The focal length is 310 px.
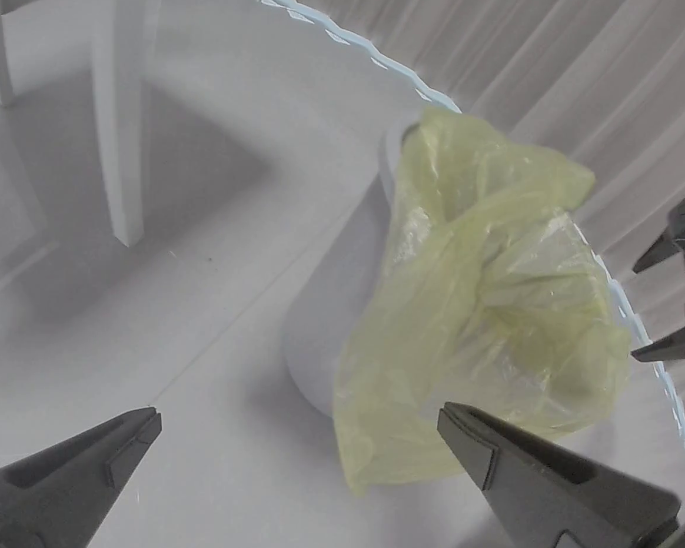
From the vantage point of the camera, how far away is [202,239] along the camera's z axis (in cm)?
34.1

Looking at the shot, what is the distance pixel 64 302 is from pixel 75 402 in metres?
0.101

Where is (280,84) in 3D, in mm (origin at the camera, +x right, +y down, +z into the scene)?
(-132, -442, 625)

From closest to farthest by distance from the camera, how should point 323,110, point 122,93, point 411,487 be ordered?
point 122,93, point 411,487, point 323,110

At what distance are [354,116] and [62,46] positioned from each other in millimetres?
704

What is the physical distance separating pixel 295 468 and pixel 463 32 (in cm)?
136.1

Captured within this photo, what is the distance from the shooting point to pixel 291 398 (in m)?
0.305

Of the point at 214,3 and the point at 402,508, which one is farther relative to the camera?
the point at 214,3

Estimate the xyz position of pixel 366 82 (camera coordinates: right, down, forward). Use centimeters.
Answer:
(9.5, -61.4, 88.6)

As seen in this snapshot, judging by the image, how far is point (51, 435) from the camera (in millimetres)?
170

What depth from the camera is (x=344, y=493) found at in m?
0.280

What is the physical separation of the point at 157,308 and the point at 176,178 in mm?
193

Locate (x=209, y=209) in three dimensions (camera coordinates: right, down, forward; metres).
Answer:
(-0.171, -0.084, 0.366)

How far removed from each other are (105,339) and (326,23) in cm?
145.5

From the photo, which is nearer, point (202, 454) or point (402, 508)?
point (202, 454)

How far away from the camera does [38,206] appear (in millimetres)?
244

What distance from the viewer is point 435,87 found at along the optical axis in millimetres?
1104

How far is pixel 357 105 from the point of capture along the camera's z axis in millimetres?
744

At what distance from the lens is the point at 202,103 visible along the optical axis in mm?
468

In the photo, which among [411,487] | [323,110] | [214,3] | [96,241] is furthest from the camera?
[214,3]

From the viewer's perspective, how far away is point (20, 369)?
0.176 meters

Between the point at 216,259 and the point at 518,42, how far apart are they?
1248 millimetres
